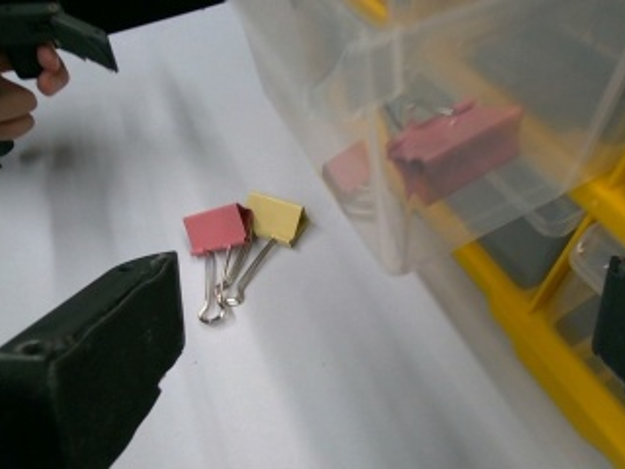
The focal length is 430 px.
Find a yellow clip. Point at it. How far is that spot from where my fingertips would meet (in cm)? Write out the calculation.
Where the fingertips would meet: pixel (378, 259), depth ≈ 11.2 cm
Yellow clip: pixel (280, 219), depth ≈ 27.9 cm
Forward = object depth - fingertip depth = 27.9 - 11.2 = 16.7 cm
Right of the fingertips ≈ -5.1 cm
Down from the fingertips ≈ -1.6 cm
Distance = sqrt(forward^2 + right^2 + down^2) = sqrt(16.7^2 + (-5.1)^2 + (-1.6)^2) = 17.5 cm
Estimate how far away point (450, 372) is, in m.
0.229
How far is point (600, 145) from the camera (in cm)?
12.6
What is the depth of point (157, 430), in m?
0.224
